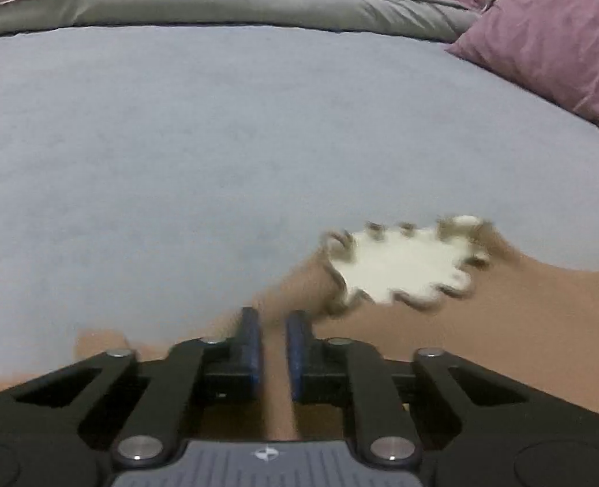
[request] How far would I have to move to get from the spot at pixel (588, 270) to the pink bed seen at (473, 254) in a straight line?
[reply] I don't see any pink bed in this image.
